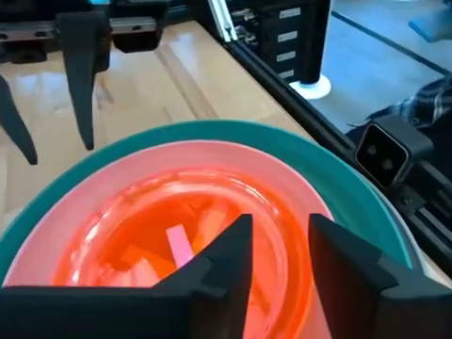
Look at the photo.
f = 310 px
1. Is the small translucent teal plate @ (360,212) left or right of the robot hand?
Right.
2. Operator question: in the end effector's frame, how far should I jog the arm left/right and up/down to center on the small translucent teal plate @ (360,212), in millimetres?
64 millimeters right / 41 millimeters down.
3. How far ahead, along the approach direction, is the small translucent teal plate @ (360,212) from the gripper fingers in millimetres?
90 millimeters.
